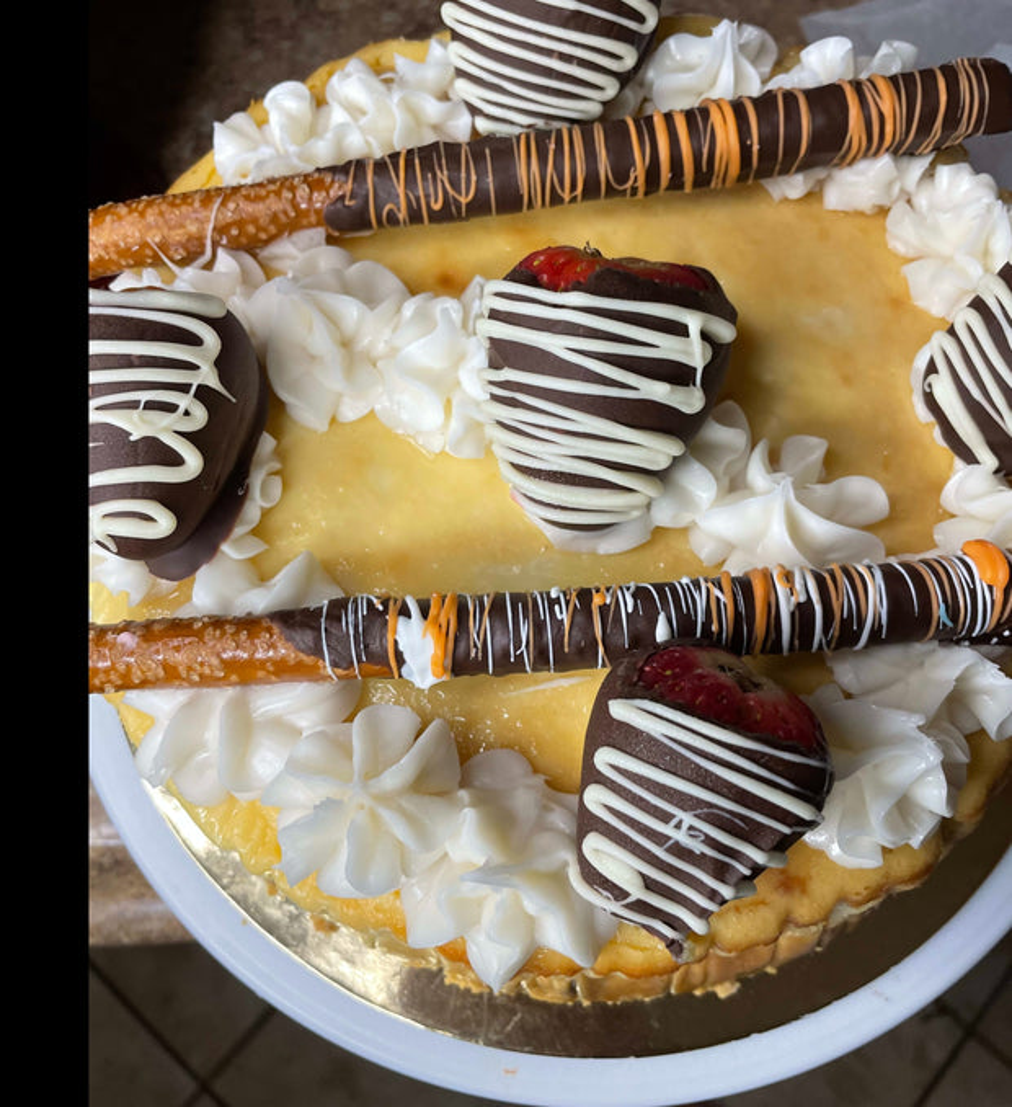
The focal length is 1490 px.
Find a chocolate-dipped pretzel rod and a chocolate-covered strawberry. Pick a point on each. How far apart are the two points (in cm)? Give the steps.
Chocolate-dipped pretzel rod: at (567, 626), depth ≈ 28.8 cm
Chocolate-covered strawberry: at (694, 786), depth ≈ 26.2 cm
Gap in the image plane ≈ 3.4 cm
Depth gap = 28.8 - 26.2 = 2.6 cm
Distance = sqrt(gap in the image plane^2 + depth gap^2) = sqrt(3.4^2 + 2.6^2) = 4.3 cm
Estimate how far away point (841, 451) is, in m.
0.320
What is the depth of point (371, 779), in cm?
29.1
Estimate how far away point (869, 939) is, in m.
0.310
